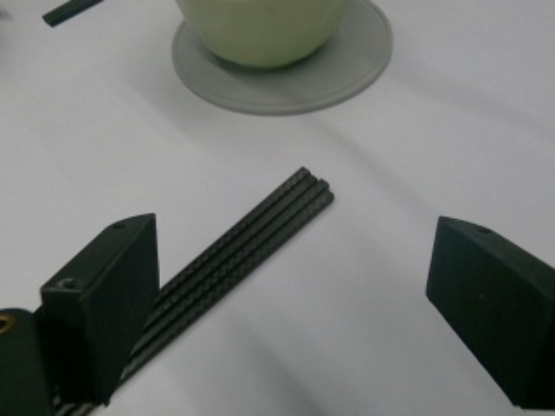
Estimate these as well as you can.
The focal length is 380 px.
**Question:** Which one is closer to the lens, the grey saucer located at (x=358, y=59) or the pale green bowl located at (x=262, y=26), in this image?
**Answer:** pale green bowl

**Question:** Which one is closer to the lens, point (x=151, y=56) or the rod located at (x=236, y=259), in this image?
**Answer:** rod located at (x=236, y=259)

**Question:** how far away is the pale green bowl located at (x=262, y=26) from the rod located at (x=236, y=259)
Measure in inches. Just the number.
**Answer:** 5.0

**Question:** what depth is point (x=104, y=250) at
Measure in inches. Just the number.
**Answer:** 3.0

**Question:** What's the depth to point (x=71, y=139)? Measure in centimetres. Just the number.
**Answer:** 23.5

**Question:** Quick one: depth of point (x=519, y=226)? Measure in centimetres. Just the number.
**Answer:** 19.4

